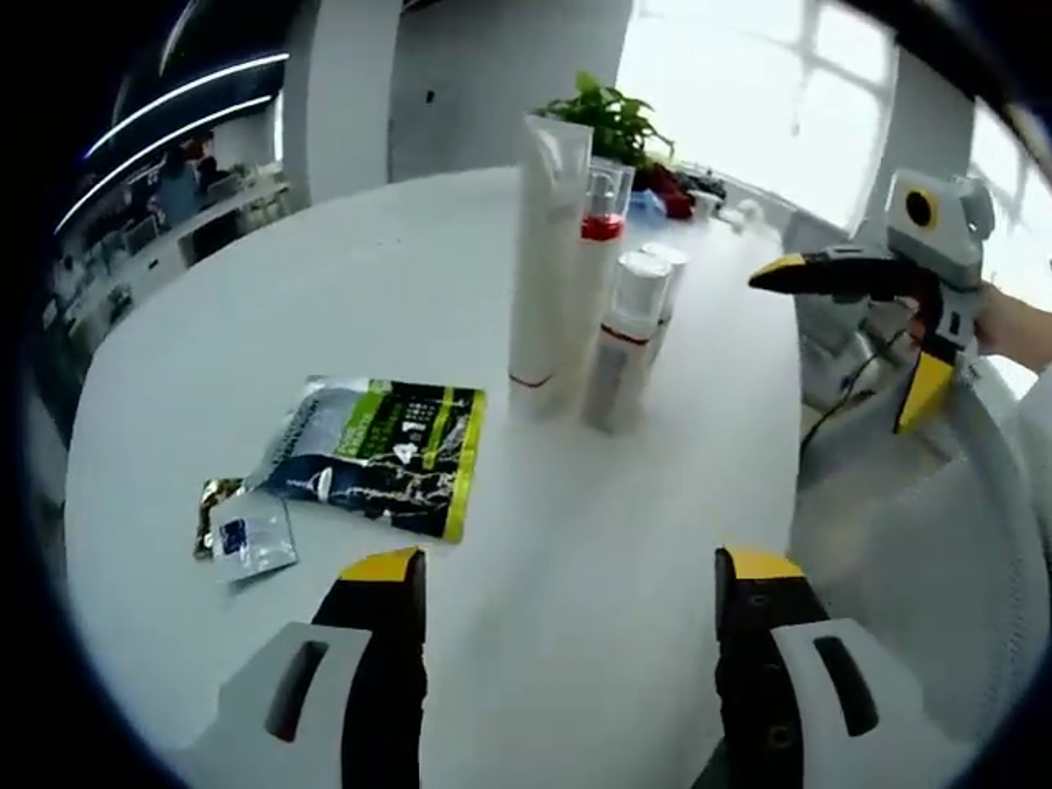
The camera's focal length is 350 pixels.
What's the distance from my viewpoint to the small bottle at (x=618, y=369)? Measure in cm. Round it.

20 centimetres.

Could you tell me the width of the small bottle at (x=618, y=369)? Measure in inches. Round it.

1 inch.

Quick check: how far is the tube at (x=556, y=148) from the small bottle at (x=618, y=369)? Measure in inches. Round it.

5 inches.

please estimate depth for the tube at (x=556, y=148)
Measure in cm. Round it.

13 centimetres.

